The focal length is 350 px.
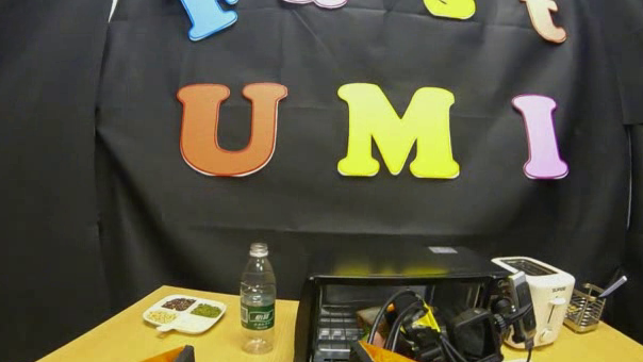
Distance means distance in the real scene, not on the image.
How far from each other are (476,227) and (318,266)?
61.1 cm

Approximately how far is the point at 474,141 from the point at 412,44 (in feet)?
1.28

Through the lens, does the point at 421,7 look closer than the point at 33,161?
No

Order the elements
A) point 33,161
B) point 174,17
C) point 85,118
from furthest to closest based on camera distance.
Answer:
point 174,17, point 85,118, point 33,161

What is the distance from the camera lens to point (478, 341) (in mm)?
350

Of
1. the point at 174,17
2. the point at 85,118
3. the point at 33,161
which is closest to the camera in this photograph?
the point at 33,161

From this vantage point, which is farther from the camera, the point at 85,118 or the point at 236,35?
the point at 236,35

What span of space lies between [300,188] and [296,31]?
0.55 meters

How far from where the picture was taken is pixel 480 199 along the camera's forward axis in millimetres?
906

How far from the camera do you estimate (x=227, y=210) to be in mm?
902

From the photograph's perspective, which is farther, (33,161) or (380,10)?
(380,10)

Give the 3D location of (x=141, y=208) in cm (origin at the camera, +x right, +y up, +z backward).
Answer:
(-52.1, -8.4, -88.7)

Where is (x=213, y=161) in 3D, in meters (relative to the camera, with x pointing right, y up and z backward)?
(-0.299, 0.065, -0.913)

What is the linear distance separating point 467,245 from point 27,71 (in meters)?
1.30

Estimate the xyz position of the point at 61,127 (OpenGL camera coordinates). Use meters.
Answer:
(-0.681, 0.180, -0.704)

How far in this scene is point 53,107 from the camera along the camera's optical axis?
675 mm

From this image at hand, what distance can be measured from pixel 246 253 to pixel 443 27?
3.381 feet

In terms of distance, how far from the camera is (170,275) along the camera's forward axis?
0.89 meters

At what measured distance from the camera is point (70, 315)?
683 millimetres

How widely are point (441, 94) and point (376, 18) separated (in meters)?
0.34

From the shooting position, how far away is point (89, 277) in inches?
30.20

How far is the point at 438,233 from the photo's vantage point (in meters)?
0.90

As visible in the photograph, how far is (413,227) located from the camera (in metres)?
0.91
